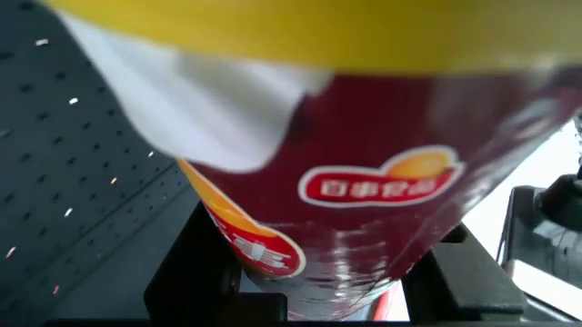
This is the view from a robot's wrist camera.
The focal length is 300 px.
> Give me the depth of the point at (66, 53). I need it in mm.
208 mm
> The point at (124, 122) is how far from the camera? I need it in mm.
274 mm
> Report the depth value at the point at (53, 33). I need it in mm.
197 mm
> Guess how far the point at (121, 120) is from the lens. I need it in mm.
271 mm
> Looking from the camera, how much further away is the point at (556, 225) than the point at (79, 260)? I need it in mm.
209 mm
